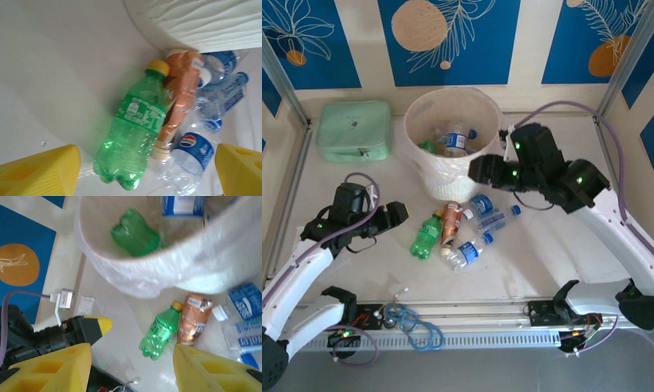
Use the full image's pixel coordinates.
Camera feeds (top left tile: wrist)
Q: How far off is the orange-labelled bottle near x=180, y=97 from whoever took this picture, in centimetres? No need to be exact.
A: approximately 25 cm
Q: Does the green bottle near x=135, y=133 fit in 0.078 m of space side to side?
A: yes
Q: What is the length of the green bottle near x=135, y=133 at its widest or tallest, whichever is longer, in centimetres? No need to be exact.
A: approximately 16 cm
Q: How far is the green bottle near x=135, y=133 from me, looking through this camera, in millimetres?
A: approximately 197 mm
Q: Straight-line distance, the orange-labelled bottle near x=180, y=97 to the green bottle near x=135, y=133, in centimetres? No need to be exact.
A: approximately 9 cm
